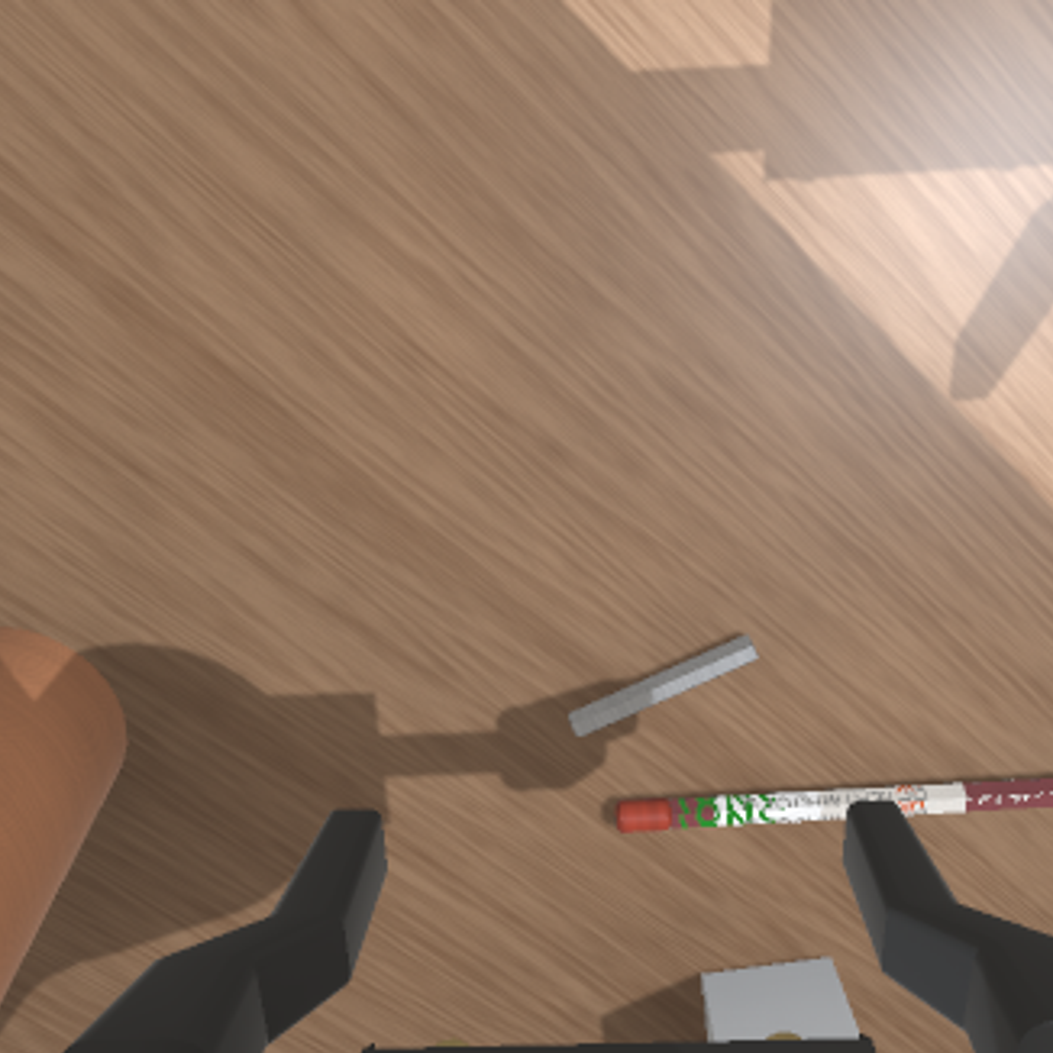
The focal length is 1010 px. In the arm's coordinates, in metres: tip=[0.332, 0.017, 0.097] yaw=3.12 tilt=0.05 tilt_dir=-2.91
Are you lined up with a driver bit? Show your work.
Driver bit: pixel (663, 686)
Where the gripper would land: (597, 663)
Error right in the image: about 0.014 m
Error up in the image: about -0.004 m
Image right, in the arm's axes = (cos(yaw), sin(yaw)) = (cos(3.12), sin(3.12)) = (-1.000, 0.022)
Image up, in the arm's axes = (-sin(yaw), cos(yaw)) = (-0.022, -1.000)
Move = error right * image right + error up * image up = 0.014 * (-1.000, 0.022) + (-0.004) * (-0.022, -1.000) = (-0.014, 0.004) m
Goal = tip + move = (0.332, 0.017) + (-0.014, 0.004) = (0.318, 0.021) m
Length of the move = sqrt((-0.014)^2 + 0.004^2) = 0.015 m
Lined up (within 0.02 m)? 0.015 < 0.02, so yes
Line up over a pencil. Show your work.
Pencil: pixel (831, 802)
Where the gripper would land: (597, 663)
Error right in the image: about 0.053 m
Error up in the image: about -0.034 m
Image right, in the arm's axes = (cos(yaw), sin(yaw)) = (cos(3.12), sin(3.12)) = (-1.000, 0.022)
Image up, in the arm's axes = (-sin(yaw), cos(yaw)) = (-0.022, -1.000)
Move = error right * image right + error up * image up = 0.053 * (-1.000, 0.022) + (-0.034) * (-0.022, -1.000) = (-0.052, 0.035) m
Goal = tip + move = (0.332, 0.017) + (-0.052, 0.035) = (0.280, 0.052) m
Length of the move = sqrt((-0.052)^2 + 0.035^2) = 0.063 m
Already lined up (within 0.02 m)? 0.063 >= 0.02, so no
